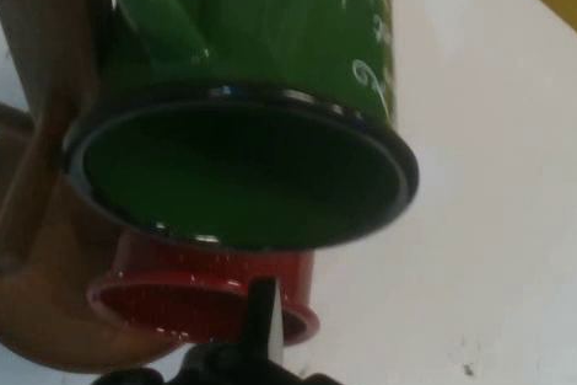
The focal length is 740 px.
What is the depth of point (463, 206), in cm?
44.5
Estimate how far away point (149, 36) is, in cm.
15.9
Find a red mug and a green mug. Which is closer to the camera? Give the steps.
Red mug: pixel (161, 279), depth ≈ 26.9 cm
Green mug: pixel (237, 129), depth ≈ 23.7 cm
Comparison: 23.7 < 26.9
Closer: green mug
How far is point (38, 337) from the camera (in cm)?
36.7
